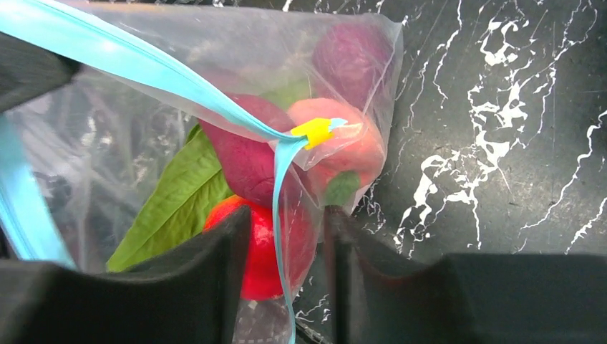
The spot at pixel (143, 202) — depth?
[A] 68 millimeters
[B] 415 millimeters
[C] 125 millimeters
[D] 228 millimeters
B
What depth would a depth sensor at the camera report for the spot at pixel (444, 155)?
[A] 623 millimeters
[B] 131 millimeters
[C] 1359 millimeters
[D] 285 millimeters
D
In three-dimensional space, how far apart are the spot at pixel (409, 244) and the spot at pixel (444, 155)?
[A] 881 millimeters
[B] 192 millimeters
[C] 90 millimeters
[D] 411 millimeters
C
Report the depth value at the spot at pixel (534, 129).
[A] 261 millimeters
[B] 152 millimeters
A
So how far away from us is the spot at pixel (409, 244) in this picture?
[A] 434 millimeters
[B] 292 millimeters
B
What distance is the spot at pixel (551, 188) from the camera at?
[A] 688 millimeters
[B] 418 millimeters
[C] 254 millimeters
C
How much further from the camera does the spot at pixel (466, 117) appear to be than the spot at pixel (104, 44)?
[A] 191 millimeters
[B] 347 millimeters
A
